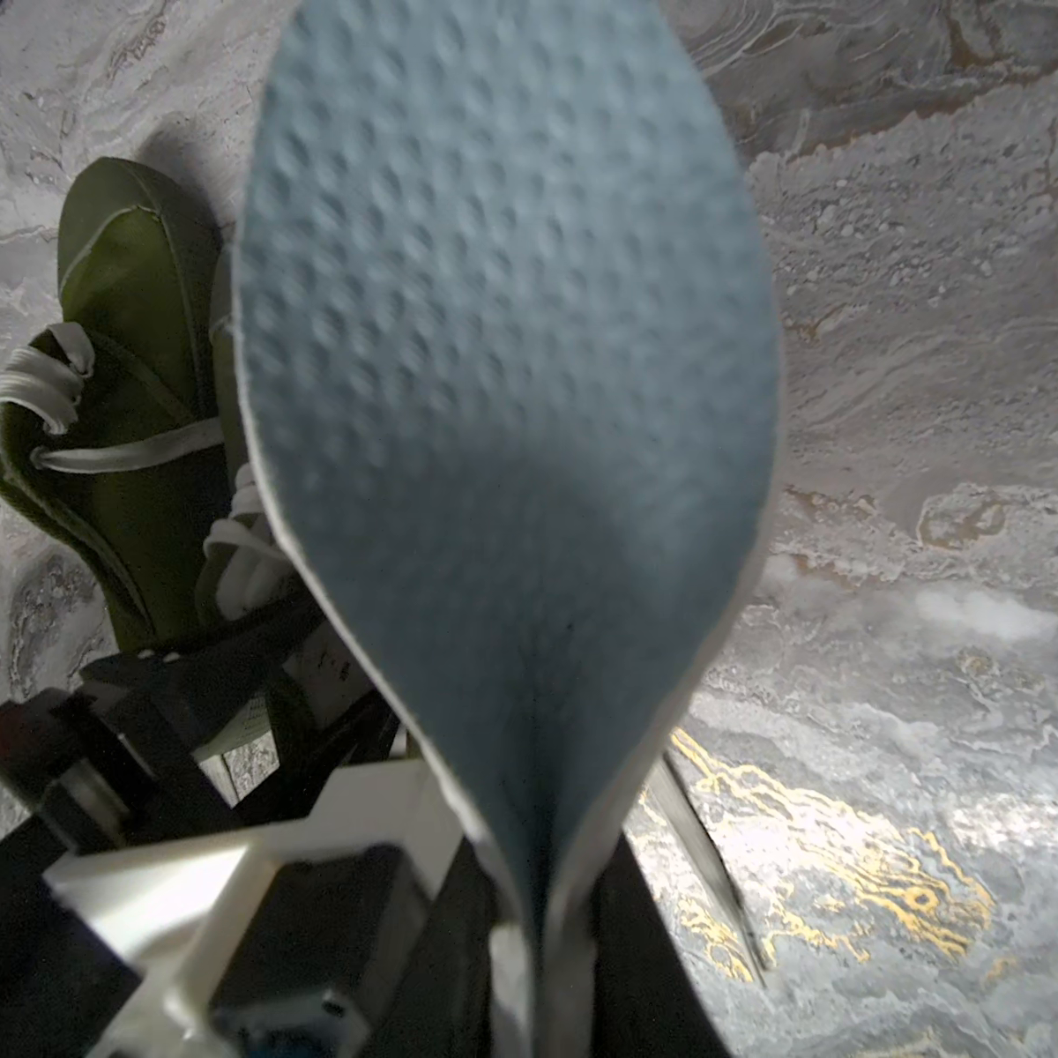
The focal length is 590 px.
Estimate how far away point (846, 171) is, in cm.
17.9
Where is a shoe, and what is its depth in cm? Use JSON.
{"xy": [95, 428], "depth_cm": 22.8}
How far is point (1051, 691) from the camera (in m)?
0.165
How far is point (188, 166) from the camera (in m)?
0.289
